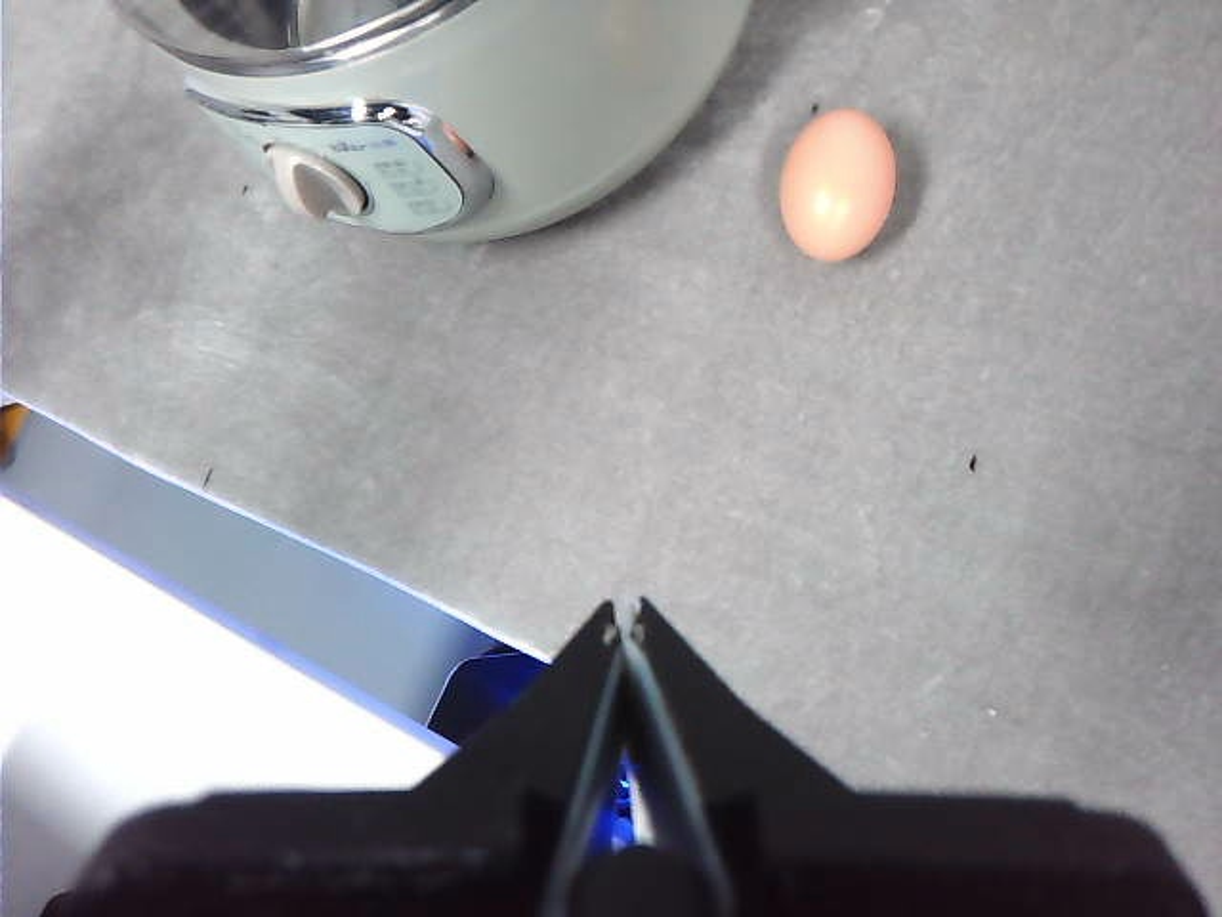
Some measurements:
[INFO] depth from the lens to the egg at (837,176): 32 cm
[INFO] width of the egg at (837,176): 4 cm
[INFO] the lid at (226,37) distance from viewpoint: 32 cm
